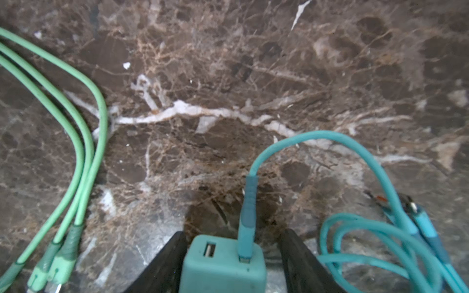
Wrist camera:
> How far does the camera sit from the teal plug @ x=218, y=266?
About 2.8 inches.
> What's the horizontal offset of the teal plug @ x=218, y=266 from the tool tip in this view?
Left 0.3 inches.
